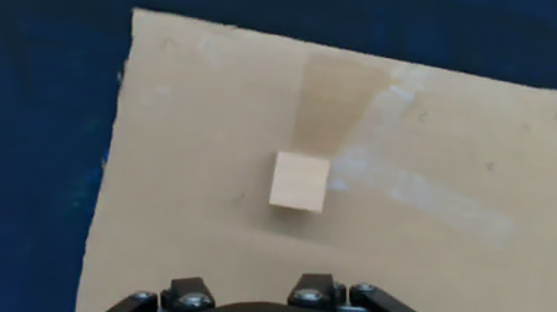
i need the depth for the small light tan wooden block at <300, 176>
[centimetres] 36.7 cm
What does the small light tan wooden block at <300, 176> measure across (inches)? 1.2 in
